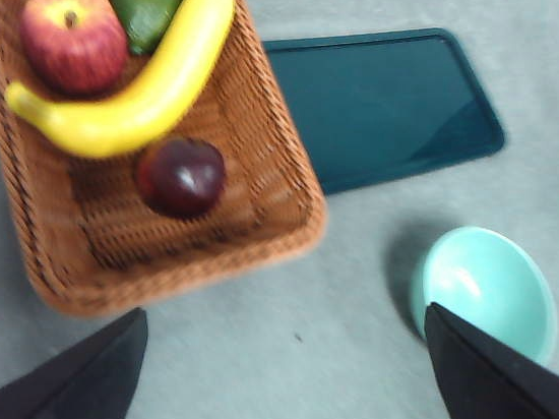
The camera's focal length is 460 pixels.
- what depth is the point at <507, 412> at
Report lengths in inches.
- 3.3 inches
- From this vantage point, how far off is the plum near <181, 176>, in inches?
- 11.9 inches
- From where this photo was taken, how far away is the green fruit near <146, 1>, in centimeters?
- 35.6 centimeters
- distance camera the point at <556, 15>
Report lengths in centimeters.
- 63.2 centimeters
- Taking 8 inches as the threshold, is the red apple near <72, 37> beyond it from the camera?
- yes
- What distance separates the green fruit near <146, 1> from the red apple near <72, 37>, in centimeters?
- 7.3 centimeters
